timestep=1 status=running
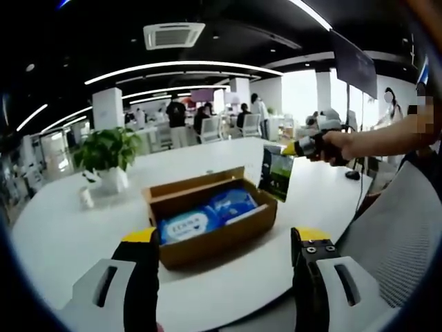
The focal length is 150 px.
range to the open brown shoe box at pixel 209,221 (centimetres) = 35
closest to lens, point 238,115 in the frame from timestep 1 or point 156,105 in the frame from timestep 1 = point 238,115 in the frame from timestep 1
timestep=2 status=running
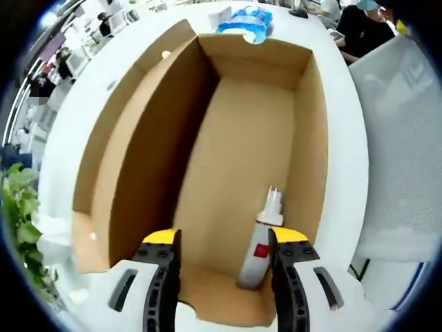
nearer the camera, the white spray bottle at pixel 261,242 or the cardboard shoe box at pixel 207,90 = white spray bottle
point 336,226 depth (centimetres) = 15
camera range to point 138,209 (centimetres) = 12
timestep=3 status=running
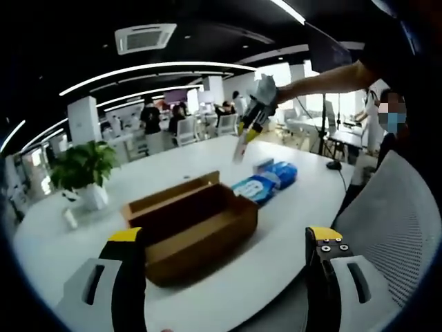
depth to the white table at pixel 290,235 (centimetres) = 32
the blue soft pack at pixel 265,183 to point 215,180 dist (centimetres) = 17
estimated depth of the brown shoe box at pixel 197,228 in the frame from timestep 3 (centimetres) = 38
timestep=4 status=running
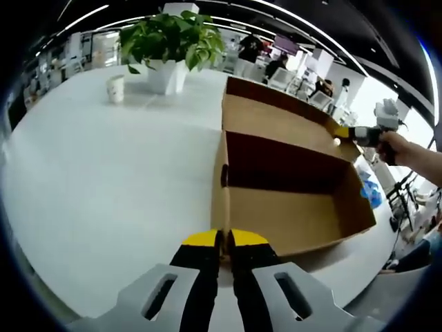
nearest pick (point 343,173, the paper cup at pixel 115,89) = point 343,173
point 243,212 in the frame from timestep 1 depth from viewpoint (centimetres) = 36
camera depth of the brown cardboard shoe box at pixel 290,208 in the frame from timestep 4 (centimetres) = 22
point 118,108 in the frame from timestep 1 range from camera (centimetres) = 411
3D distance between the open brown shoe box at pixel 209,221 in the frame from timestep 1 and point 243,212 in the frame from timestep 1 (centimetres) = 9
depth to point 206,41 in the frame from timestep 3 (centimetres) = 284
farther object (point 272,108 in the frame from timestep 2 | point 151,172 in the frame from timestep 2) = point 272,108 in the frame from timestep 2
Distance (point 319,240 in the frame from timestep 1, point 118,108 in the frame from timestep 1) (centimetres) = 616
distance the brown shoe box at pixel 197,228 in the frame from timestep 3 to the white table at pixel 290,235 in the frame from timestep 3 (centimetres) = 25
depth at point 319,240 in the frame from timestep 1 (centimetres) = 8
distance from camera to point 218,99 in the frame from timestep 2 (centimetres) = 21
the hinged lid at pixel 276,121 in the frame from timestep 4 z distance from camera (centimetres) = 26
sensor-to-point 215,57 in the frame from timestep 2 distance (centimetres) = 17
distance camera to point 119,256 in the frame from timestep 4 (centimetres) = 12
